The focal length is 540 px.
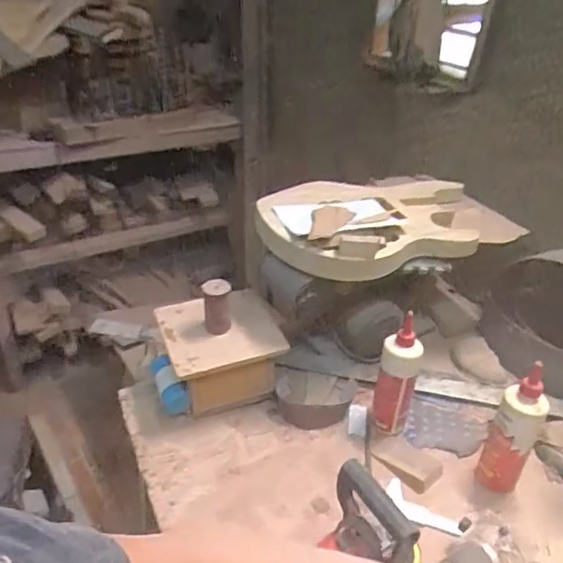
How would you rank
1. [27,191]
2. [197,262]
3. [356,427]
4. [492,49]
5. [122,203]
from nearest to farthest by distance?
[356,427] < [492,49] < [27,191] < [122,203] < [197,262]

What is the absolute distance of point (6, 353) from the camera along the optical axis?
5.988ft

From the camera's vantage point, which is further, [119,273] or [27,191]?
[119,273]

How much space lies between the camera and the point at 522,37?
1154 mm

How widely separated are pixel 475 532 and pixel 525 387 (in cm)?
21.9

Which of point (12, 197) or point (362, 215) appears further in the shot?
point (12, 197)

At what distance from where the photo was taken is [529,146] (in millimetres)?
1308

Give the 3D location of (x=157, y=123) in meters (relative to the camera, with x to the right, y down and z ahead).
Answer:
(-0.384, -0.486, 1.672)

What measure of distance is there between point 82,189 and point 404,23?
3.282 ft

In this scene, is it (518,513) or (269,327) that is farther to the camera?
(269,327)

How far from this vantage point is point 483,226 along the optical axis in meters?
1.058

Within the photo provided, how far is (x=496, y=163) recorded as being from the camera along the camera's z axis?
138.4 centimetres

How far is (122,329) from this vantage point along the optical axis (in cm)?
112.3

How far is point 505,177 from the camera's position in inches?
55.09

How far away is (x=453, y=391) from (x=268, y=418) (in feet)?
1.219

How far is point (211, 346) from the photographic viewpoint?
3.128 feet

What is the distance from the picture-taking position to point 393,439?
3.196 feet

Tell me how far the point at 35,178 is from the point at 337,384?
103.8 cm

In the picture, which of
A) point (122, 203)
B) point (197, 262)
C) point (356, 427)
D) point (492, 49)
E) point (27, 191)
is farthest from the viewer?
point (197, 262)

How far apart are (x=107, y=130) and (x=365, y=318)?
0.925 meters

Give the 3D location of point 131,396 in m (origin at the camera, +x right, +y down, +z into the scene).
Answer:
(-0.277, 0.212, 1.002)

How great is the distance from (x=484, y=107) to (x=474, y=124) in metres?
0.049

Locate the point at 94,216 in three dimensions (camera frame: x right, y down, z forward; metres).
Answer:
(-0.601, -0.208, 1.741)
